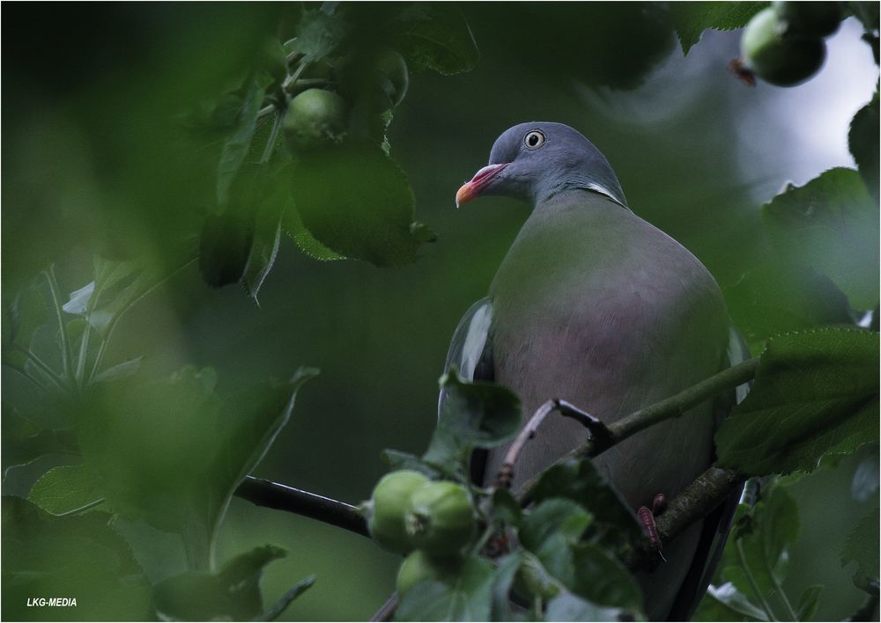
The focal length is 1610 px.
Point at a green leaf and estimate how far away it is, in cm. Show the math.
Pixel: (181, 447)
Endpoints: (92, 468), (314, 373)
Apparent span = √((314 − 92)² + (468 − 373)²) = 241 px
Actual span ≈ 8.0 cm
Distance = focal length × actual span / apparent span = 1610 × 8.0 / 241 = 53.4 cm
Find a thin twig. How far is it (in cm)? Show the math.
Pixel: (656, 414)
Endpoints: (521, 487), (757, 362)
Apparent span = √((757 − 521)² + (487 − 362)²) = 267 px
Actual span ≈ 9.3 cm
Distance = focal length × actual span / apparent span = 1610 × 9.3 / 267 = 56.1 cm
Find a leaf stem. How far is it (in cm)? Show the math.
Pixel: (61, 324)
Endpoints: (50, 266), (70, 381)
Apparent span = √((70 − 50)² + (381 − 266)²) = 117 px
Actual span ≈ 4.4 cm
Distance = focal length × actual span / apparent span = 1610 × 4.4 / 117 = 60.5 cm
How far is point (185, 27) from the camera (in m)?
0.548
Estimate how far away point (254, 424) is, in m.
0.524
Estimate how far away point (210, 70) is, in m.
0.535
